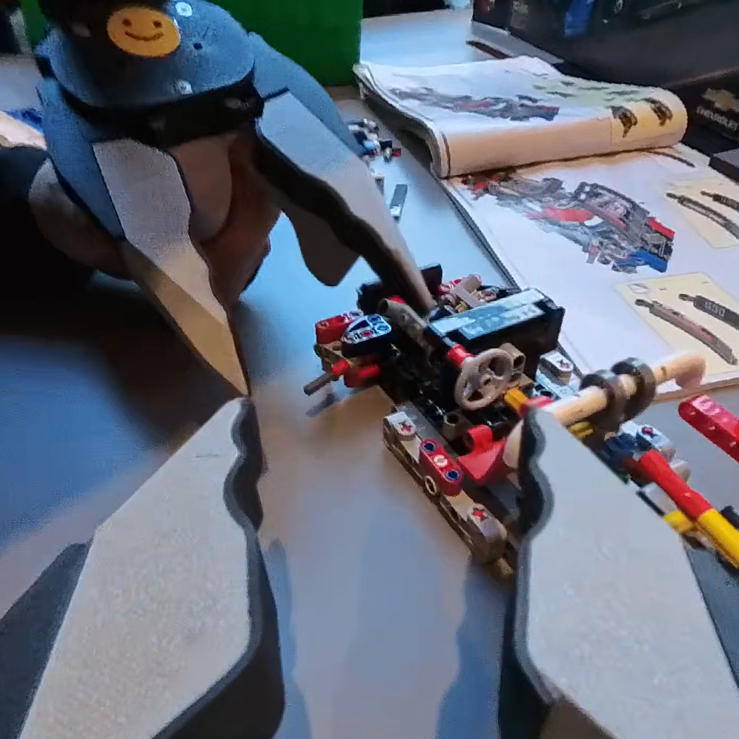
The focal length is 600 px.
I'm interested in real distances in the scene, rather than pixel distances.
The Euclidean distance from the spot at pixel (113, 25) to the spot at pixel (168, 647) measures 24.5 centimetres.
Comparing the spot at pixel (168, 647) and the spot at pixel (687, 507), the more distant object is the spot at pixel (687, 507).
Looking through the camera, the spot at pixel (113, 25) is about 24.8 centimetres away.
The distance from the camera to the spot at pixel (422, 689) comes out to 16.5 centimetres.
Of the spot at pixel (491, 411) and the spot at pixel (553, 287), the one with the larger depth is the spot at pixel (553, 287).
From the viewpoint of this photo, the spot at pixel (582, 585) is 7.9 centimetres away.
